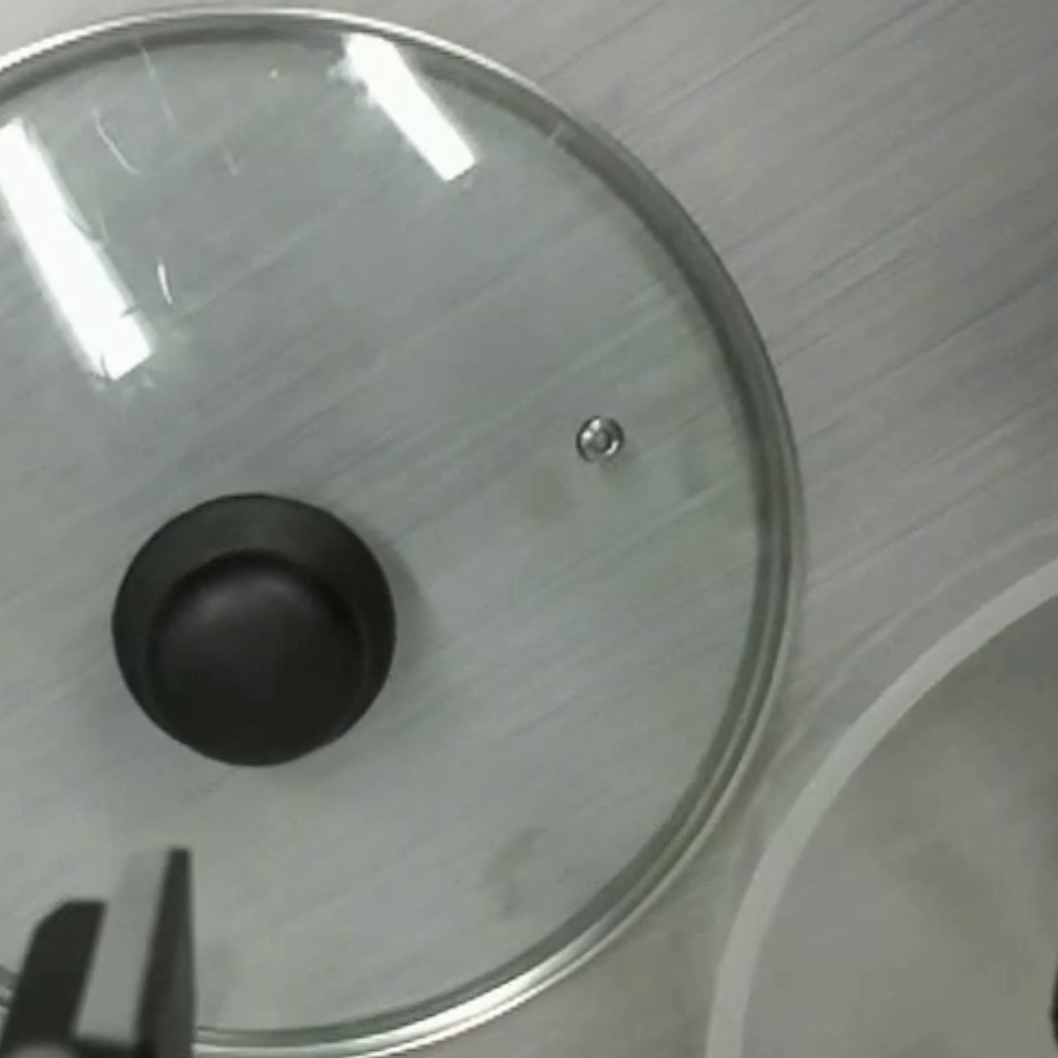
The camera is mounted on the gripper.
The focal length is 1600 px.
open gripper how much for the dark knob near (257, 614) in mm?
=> Roughly 56 mm
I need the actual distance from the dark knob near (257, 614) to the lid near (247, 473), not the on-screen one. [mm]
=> Roughly 62 mm
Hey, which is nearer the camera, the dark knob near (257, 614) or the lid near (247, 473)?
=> The dark knob
